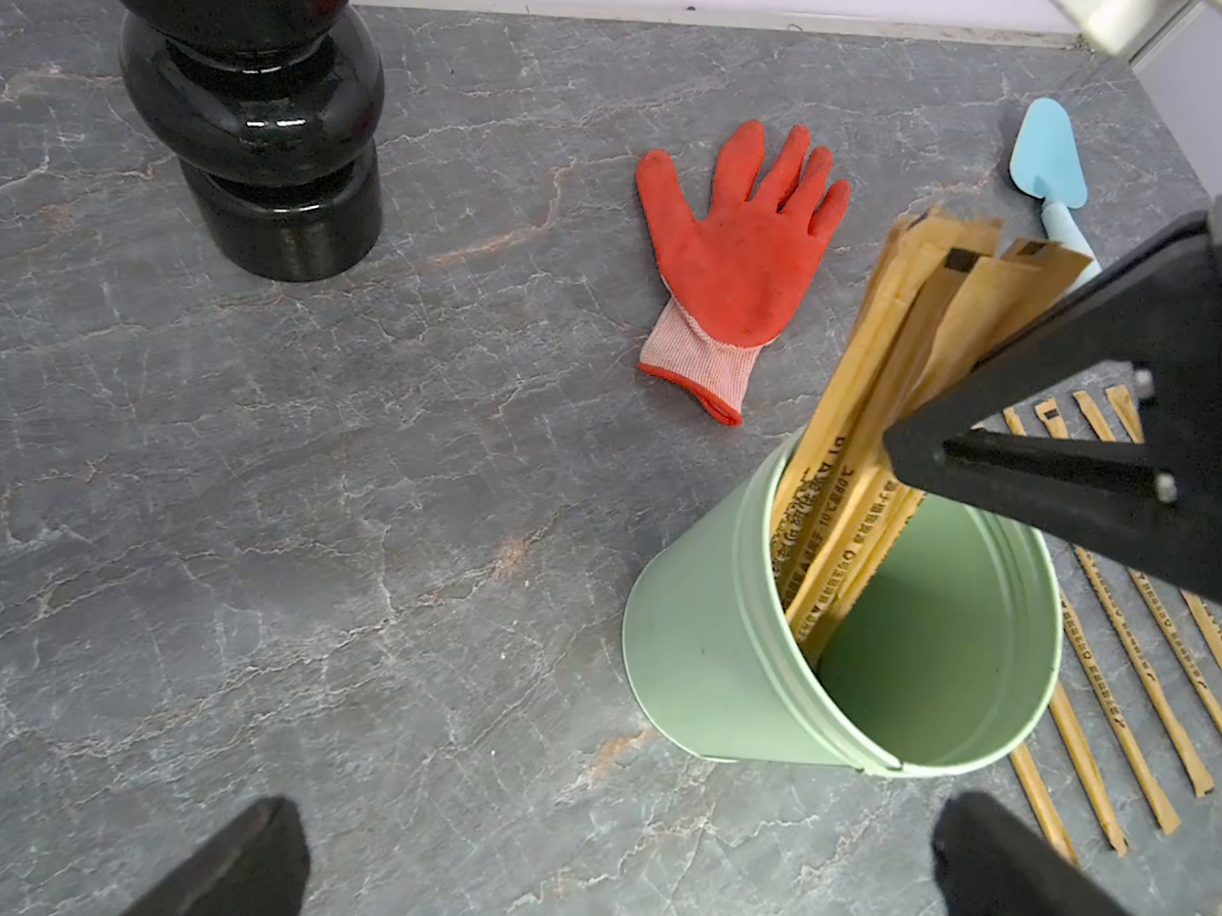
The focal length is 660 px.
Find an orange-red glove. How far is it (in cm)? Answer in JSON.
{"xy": [739, 260], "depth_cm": 41.9}
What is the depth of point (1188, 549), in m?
0.12
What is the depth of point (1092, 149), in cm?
57.9
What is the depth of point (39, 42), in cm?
36.8
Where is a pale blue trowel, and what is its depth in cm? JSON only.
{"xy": [1045, 166], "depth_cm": 52.9}
